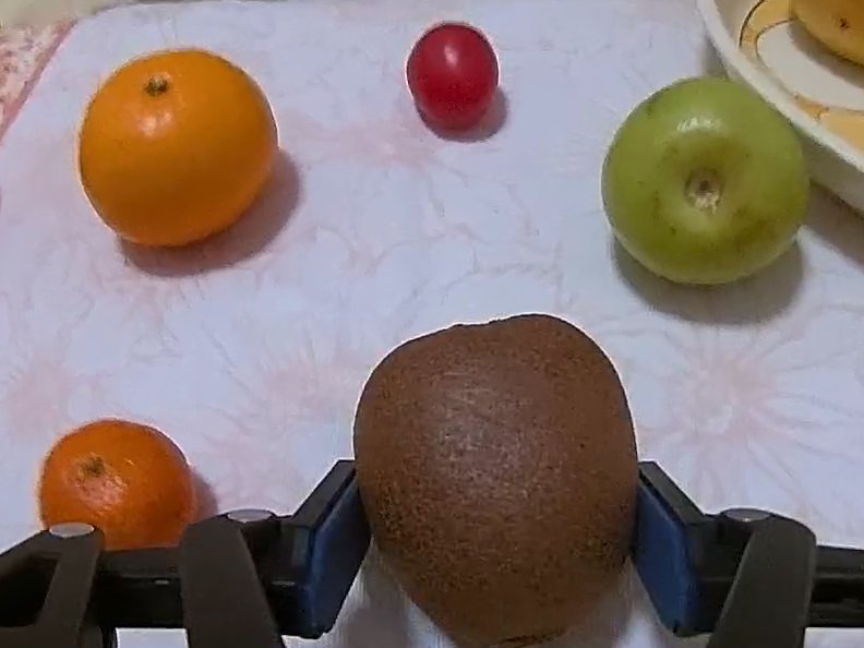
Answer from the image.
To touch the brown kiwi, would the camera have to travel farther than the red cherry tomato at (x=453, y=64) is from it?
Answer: No.
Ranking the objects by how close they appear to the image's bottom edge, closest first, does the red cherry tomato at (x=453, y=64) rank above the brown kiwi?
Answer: No.
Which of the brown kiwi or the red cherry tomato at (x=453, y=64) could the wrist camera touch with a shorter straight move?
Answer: The brown kiwi.
